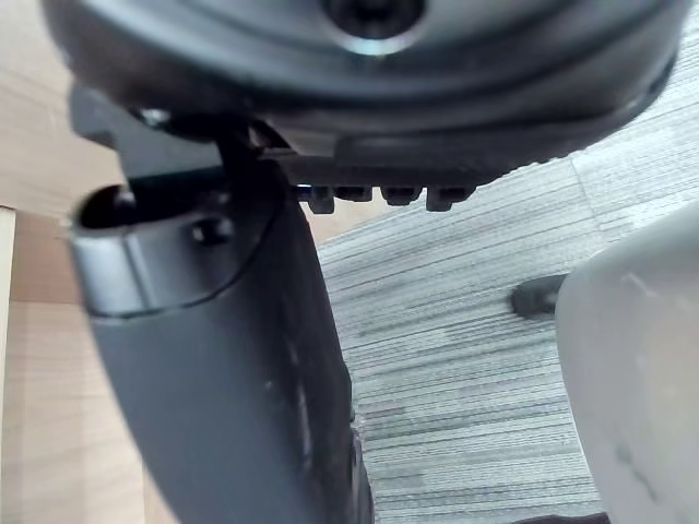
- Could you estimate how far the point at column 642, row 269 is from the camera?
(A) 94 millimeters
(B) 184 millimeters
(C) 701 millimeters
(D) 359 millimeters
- B
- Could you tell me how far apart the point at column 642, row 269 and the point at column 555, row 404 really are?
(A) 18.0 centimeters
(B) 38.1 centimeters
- B
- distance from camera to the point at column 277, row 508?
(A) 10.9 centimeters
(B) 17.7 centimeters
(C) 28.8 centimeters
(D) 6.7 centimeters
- D
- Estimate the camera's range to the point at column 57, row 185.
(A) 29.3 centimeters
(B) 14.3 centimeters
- A
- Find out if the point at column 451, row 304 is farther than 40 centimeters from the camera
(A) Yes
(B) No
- A
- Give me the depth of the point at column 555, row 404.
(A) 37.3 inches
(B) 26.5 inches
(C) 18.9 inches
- C
